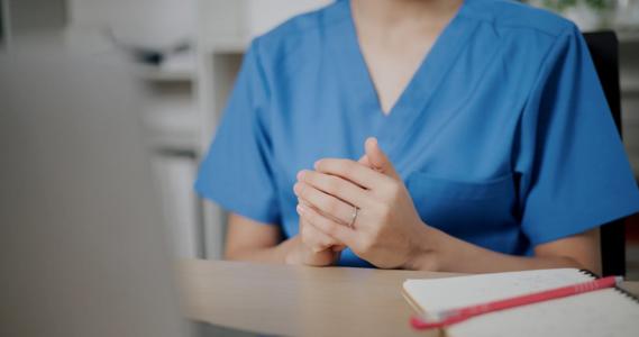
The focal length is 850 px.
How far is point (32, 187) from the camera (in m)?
0.433
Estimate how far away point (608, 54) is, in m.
0.913
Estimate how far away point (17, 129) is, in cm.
42.7
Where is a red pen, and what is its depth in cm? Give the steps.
Pixel: (508, 303)
Endpoints: (411, 324), (622, 279)
Size in the image = √((622 - 411)² + (324 - 279)²) = 216 px
True size ≈ 15.0 cm
Depth = focal length · true size / size in the image = 850 · 15.0 / 216 = 59.0 cm
